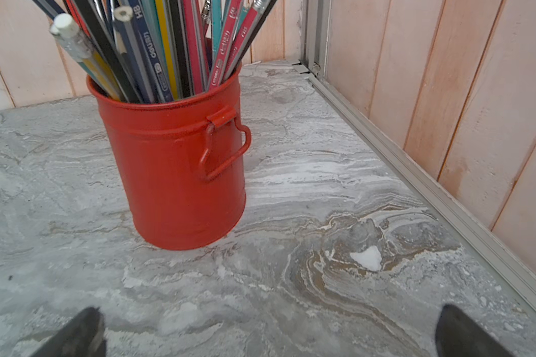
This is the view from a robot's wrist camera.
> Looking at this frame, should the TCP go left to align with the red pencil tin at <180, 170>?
yep
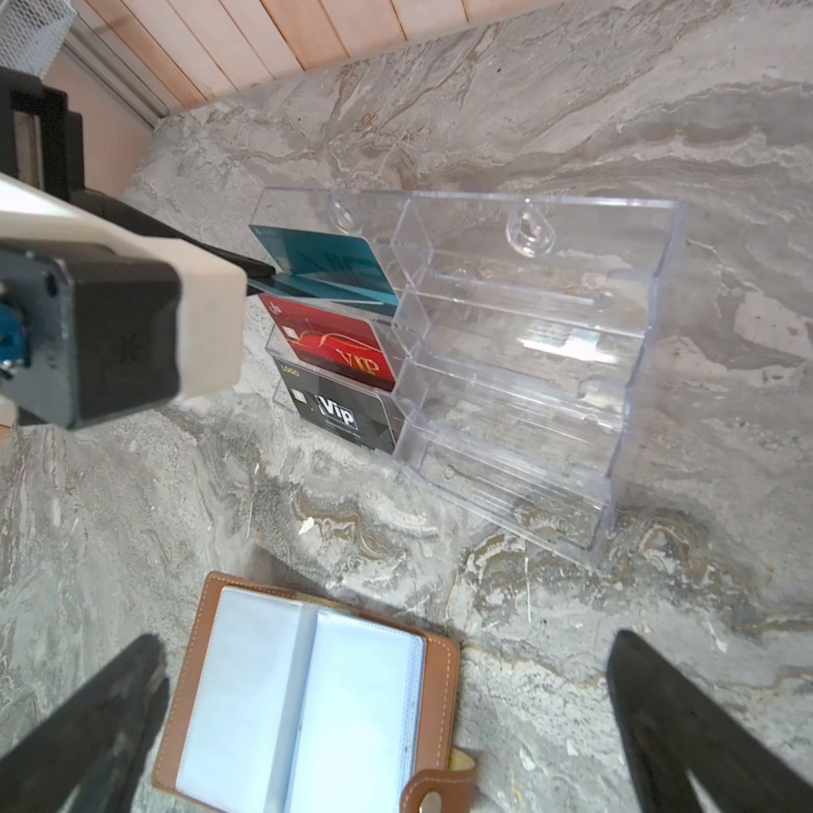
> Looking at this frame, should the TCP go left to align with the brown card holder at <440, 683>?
nope
